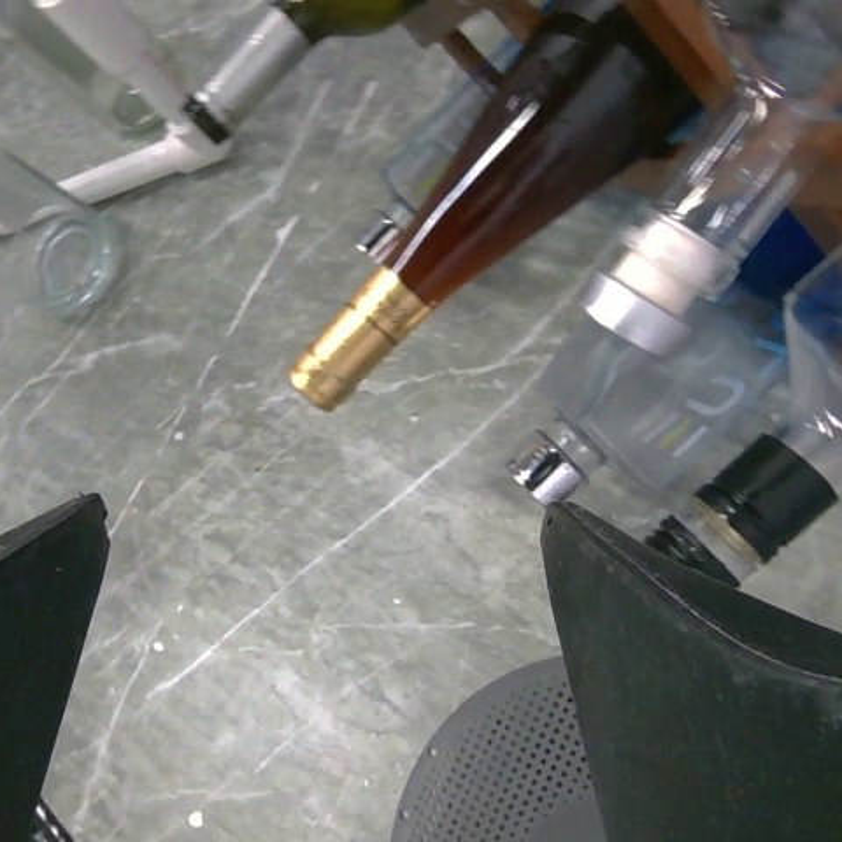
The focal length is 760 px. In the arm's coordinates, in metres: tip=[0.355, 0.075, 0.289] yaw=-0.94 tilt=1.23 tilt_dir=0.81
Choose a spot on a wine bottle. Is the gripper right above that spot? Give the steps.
Wine bottle: at (592, 100)
Spot straight below the gripper: (590, 608)
Offset right in the image ≈ 0.048 m
Offset up in the image ≈ 0.167 m
Image right, in the arm's axes = (cos(yaw), sin(yaw)) = (cos(-0.94), sin(-0.94)) = (0.590, -0.808)
Image up, in the arm's axes = (-sin(yaw), cos(yaw)) = (0.808, 0.590)
Move = offset right × image right + offset up × image up = 0.048 × (0.590, -0.808) + 0.167 × (0.808, 0.590) = (0.163, 0.060) m
Target = tip + move = (0.355, 0.075) + (0.163, 0.060) = (0.518, 0.135) m
Length of the move = √(0.163² + 0.060²) = 0.174 m
Lined up (within 0.02 m)? 0.174 ≥ 0.02, so no
